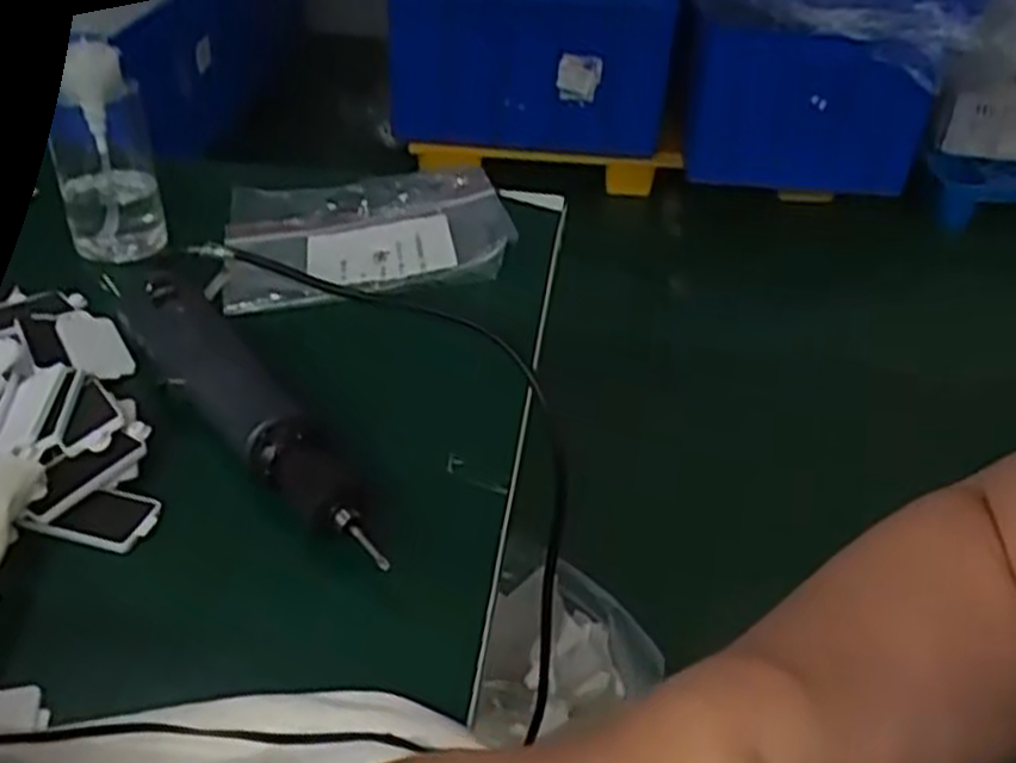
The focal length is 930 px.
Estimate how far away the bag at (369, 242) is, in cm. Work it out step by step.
Edge pixels: (224, 264), (518, 240)
Physical span across the line of sight ~ 21.3 cm
Span in pixels = sqrt((518 - 224)**2 + (264 - 240)**2) = 295 px
Distance = focal length * physical span / span in pixels = 930 * 21.3 / 295 = 67.1 cm
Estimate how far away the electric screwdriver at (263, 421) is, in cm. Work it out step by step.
Edge pixels: (139, 285), (386, 571)
Physical span across the line of sight ~ 19.7 cm
Span in pixels = sqrt((386 - 139)**2 + (571 - 285)**2) = 378 px
Distance = focal length * physical span / span in pixels = 930 * 19.7 / 378 = 48.5 cm
